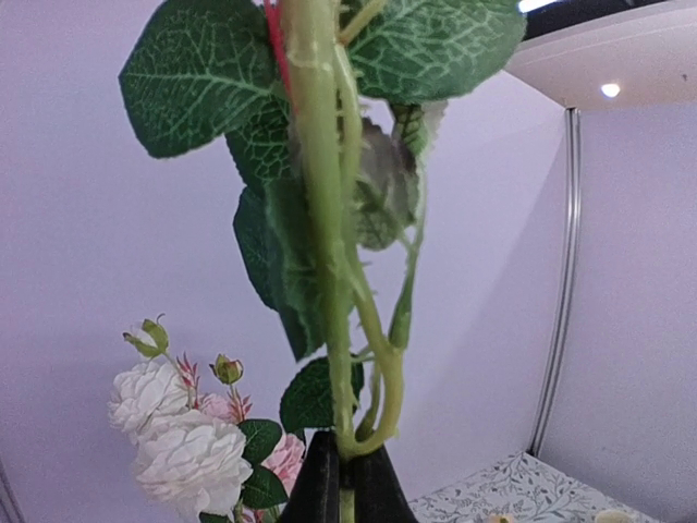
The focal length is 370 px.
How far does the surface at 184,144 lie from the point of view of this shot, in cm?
Depth: 6.3 cm.

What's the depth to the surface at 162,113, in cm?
Roughly 6.1 cm.

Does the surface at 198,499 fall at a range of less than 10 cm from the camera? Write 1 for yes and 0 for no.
0

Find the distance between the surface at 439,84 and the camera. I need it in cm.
Looks like 5.8 cm.

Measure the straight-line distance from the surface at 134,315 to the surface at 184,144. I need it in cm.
Straight line: 44.2 cm.

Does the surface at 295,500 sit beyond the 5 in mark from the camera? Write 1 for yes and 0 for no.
0

